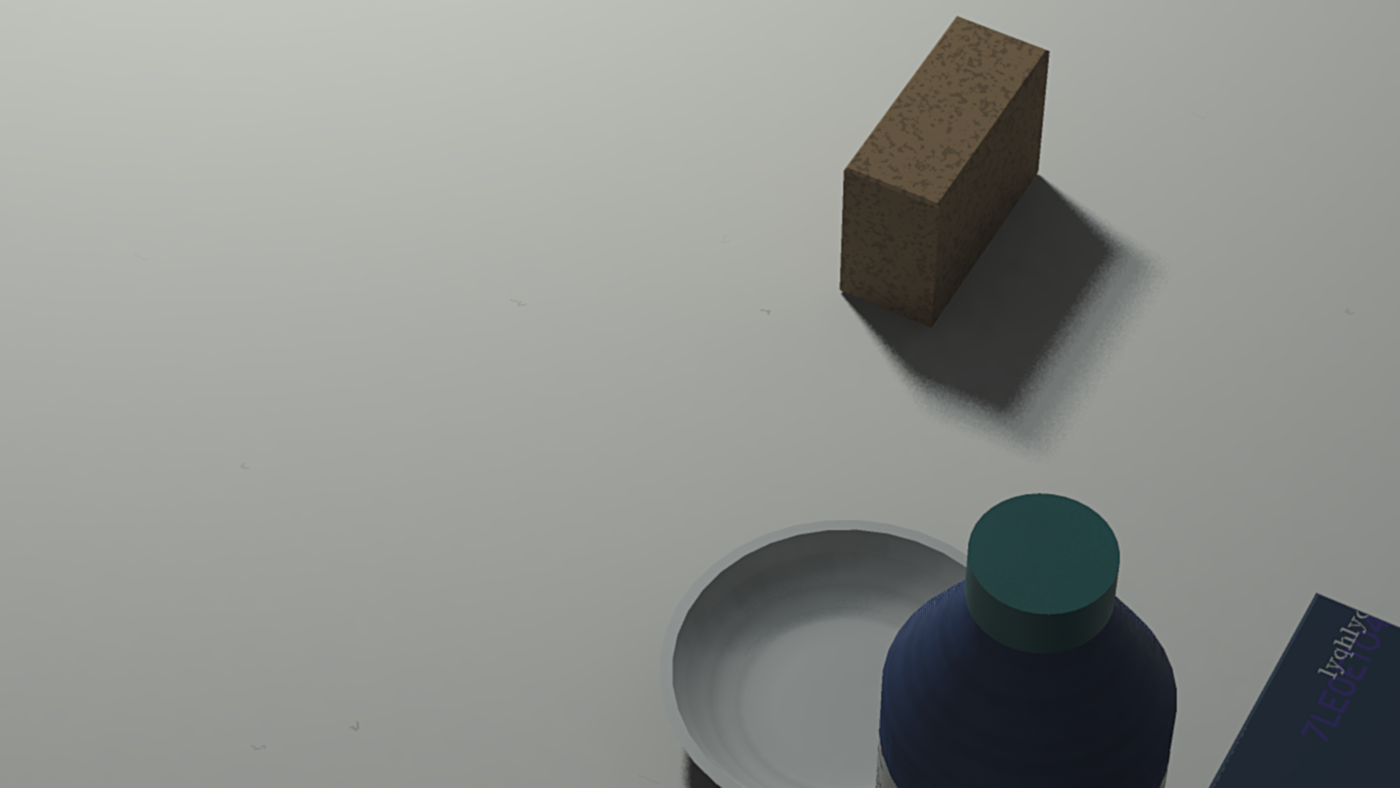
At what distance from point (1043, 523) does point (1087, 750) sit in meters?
0.048

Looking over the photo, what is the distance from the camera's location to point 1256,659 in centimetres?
90.1

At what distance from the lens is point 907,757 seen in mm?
755

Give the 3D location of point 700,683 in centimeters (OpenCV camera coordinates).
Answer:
(0.0, 6.9, 88.5)

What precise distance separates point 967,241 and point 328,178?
0.577 ft

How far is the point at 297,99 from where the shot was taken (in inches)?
40.34

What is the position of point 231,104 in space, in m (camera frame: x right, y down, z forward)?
(-0.129, -0.080, 1.023)

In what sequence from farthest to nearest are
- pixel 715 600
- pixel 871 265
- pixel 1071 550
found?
1. pixel 871 265
2. pixel 715 600
3. pixel 1071 550

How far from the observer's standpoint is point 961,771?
0.747 metres

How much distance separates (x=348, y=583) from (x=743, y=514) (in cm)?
10.0

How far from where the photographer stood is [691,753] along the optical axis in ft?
2.828

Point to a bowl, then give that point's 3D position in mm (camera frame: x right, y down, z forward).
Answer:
(796,651), at (23, 62, 898)

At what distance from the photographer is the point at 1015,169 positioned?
3.225 ft

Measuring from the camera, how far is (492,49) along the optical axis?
1.037 metres

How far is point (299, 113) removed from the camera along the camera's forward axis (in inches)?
40.20

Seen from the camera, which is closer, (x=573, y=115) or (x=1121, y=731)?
(x=1121, y=731)

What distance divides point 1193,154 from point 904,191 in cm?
11.1

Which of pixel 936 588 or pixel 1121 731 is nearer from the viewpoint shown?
pixel 1121 731
